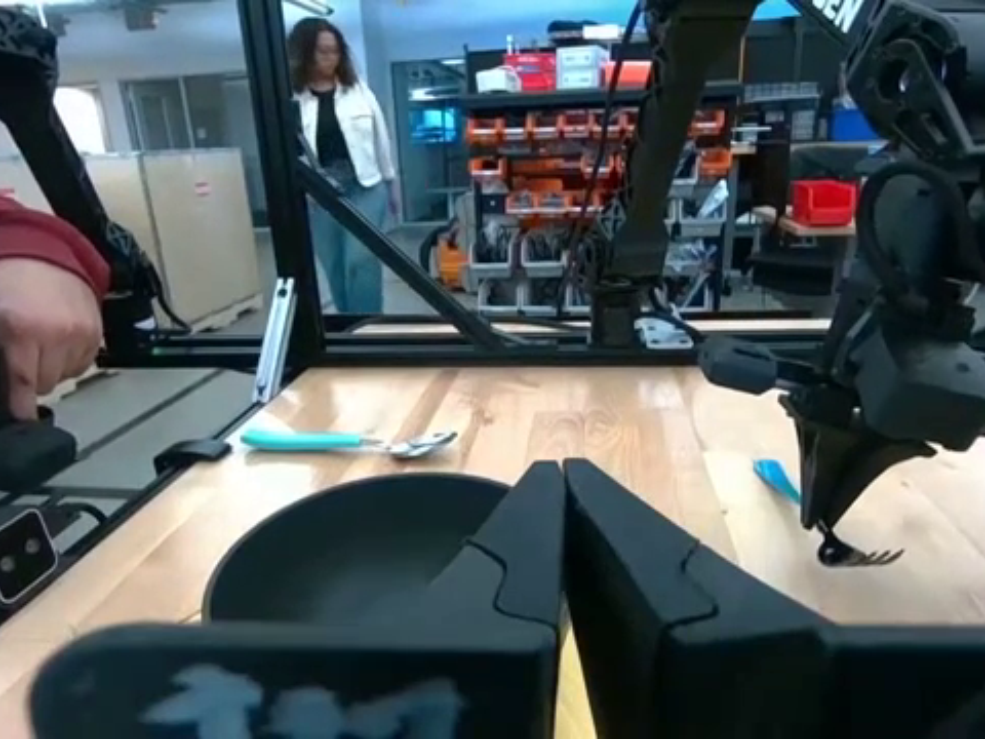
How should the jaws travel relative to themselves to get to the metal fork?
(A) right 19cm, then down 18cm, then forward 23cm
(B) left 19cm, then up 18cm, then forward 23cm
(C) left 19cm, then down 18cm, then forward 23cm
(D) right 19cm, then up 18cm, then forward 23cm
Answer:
(A)
